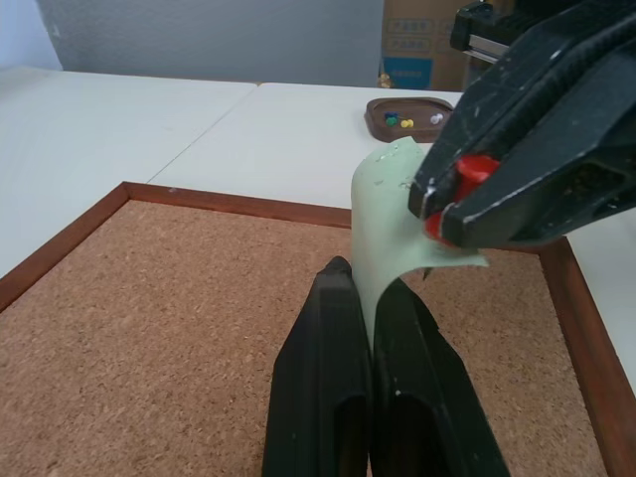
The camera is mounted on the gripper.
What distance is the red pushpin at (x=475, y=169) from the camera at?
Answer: 59 mm.
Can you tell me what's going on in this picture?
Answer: Dark gripper fingers hold a pale green piece of paper above a framed cork board on a white table, while another dark gripper at the right holds something red beside it.
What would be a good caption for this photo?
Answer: Two robot grippers at work over a cork board.
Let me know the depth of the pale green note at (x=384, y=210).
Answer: 85 mm.
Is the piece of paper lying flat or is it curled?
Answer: It is curled and bent over.
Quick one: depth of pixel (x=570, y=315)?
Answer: 180 mm.
